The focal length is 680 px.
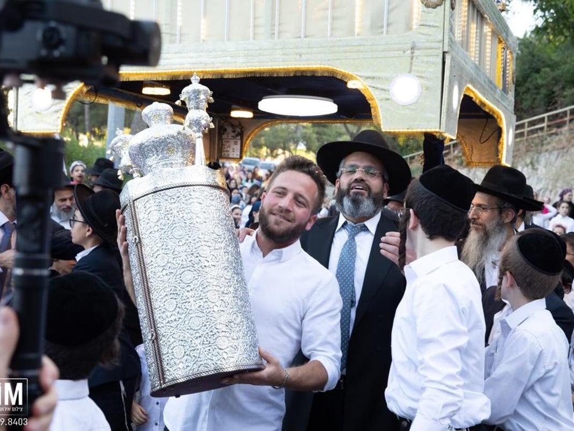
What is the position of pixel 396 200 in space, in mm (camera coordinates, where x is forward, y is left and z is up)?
(6467, -1051, 139)

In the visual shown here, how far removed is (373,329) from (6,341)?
2.74 m

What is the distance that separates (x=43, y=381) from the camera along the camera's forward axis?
3.88ft

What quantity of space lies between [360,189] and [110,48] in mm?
2924

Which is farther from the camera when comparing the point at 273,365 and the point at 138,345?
the point at 138,345

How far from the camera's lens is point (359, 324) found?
3.66m

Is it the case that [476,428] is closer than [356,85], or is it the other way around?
[476,428]

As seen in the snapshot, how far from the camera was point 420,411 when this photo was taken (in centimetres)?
252

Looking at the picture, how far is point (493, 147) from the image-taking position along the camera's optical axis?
31.5 feet

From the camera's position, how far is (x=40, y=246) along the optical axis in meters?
1.13

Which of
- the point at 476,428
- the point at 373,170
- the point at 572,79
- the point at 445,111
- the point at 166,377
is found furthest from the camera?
the point at 572,79

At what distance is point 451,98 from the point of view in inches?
227

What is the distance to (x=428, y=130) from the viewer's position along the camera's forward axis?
565 centimetres

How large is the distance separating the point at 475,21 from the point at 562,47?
25.7m

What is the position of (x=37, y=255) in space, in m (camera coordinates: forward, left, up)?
(1.13, 0.42, -0.07)

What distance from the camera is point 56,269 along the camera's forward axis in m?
4.53

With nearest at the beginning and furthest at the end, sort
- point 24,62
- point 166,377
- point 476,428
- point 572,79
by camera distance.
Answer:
point 24,62 → point 166,377 → point 476,428 → point 572,79

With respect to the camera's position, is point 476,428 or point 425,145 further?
point 425,145

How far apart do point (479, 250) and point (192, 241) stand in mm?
2936

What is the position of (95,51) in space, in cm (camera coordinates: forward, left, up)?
(111, 31, 27)

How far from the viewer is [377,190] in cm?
401

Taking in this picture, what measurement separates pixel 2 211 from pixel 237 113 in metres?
5.20

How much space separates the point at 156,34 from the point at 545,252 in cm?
269
